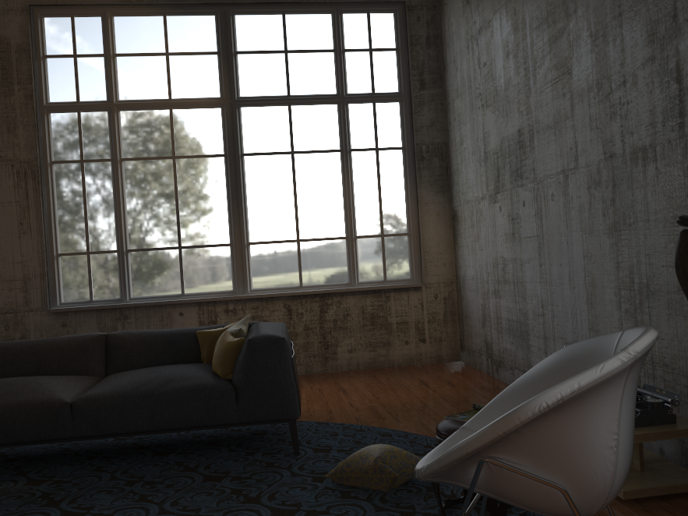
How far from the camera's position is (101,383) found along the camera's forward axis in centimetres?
487

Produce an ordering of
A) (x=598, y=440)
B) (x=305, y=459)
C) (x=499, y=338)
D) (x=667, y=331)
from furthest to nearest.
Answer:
(x=499, y=338) > (x=305, y=459) > (x=667, y=331) > (x=598, y=440)

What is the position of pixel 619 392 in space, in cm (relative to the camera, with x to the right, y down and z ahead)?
(80, 39, 197)

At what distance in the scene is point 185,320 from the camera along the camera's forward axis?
7922 millimetres

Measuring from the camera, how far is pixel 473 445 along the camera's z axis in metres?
1.86

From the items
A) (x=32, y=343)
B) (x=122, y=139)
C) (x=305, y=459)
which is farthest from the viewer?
(x=122, y=139)

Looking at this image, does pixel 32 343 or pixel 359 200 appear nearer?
pixel 32 343

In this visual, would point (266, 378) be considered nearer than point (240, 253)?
Yes

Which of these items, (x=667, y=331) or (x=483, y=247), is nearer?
(x=667, y=331)

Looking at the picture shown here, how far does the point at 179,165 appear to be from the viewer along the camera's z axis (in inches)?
315

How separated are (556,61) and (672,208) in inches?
72.3

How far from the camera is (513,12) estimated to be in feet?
19.6

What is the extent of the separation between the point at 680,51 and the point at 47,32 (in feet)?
22.2

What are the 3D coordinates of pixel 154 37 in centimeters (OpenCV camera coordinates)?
(-216, -252, 798)

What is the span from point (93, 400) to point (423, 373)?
394 cm

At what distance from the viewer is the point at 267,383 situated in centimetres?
461

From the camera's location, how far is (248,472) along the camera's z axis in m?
4.36

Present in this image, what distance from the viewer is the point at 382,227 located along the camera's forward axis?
27.1ft

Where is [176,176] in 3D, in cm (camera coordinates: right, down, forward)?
(-192, -93, 799)

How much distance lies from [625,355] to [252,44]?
704 cm

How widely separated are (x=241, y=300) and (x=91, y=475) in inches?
142

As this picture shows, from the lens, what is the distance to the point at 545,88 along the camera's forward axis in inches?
213

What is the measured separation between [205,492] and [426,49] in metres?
6.02
